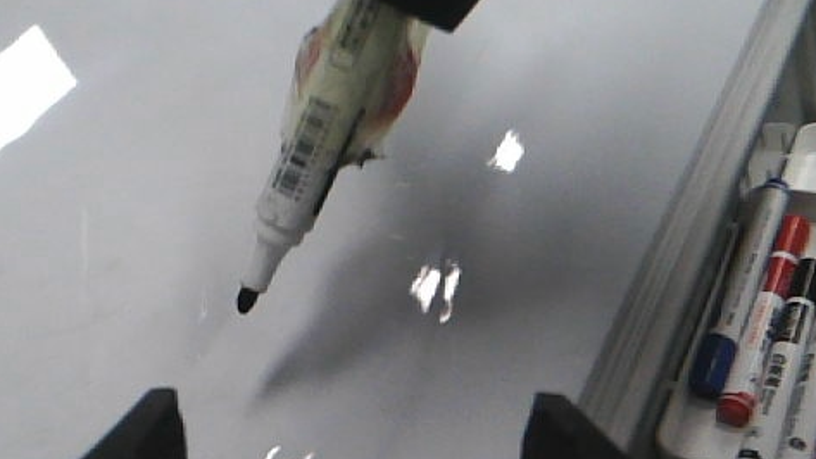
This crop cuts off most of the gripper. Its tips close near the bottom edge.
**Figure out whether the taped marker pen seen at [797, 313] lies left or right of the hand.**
right

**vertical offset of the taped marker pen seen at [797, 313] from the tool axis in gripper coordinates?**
13.7 cm down

